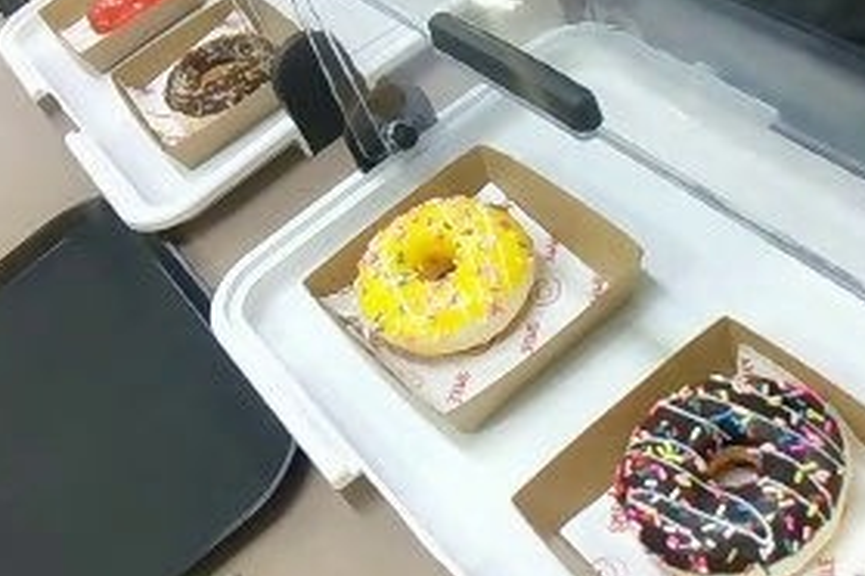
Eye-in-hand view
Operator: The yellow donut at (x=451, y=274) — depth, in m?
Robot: Maybe 0.563m.
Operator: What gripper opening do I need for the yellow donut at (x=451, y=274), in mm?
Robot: Close to 86mm.
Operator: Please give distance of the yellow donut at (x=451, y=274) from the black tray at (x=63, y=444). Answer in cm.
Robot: Straight line: 28.8cm.
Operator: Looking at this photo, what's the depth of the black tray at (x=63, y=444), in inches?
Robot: I'd say 26.2in.
